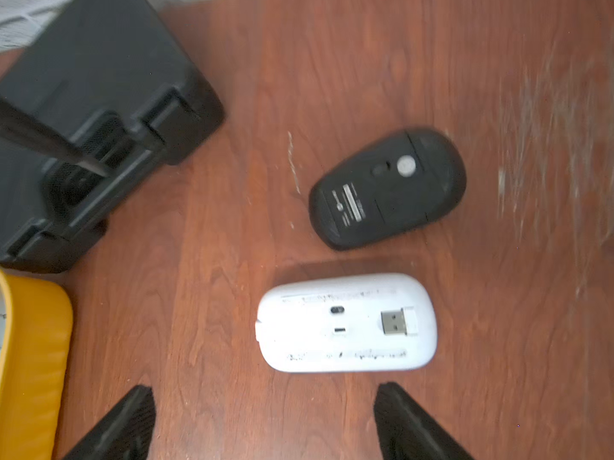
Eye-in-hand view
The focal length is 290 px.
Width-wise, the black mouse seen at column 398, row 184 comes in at 2.4 in.
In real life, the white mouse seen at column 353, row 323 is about 4.5 in long.
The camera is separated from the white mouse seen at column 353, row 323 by 7.3 in.
